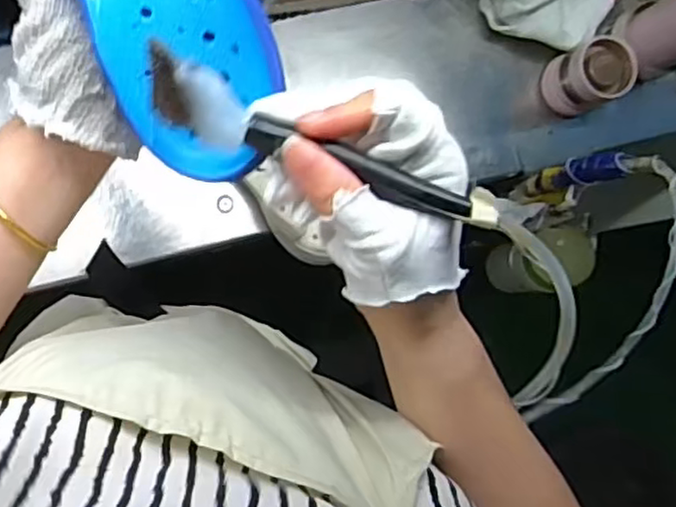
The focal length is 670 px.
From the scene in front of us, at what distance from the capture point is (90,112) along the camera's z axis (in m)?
0.309

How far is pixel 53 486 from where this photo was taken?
225 mm

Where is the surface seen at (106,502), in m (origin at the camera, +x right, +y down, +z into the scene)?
(-0.083, 0.090, 0.228)

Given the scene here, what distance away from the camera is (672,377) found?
1467 millimetres

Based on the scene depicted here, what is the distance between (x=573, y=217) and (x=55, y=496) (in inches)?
30.20

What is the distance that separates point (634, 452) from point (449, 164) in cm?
148.9

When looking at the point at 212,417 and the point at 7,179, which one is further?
the point at 7,179

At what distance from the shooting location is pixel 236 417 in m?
0.276

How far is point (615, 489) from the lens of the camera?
163.9cm

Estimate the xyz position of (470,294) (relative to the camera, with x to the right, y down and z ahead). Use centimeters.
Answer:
(18.2, 5.8, 97.6)

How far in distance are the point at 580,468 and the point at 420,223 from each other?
1.596m

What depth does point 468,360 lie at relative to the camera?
33.5 centimetres

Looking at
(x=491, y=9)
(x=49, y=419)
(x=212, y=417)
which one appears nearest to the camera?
(x=49, y=419)

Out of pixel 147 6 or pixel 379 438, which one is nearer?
pixel 147 6

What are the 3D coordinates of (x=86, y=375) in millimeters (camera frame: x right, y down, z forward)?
(-106, 51, 269)

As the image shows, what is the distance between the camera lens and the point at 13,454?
220 millimetres

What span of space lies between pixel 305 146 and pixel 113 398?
13.0 centimetres

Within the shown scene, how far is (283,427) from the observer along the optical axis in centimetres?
28.9

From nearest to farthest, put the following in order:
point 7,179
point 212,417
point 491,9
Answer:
1. point 212,417
2. point 7,179
3. point 491,9

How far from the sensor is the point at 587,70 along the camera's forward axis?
2.503ft

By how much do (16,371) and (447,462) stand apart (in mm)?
208

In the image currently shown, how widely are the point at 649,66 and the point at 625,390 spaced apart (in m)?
0.995

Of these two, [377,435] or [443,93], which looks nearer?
[377,435]
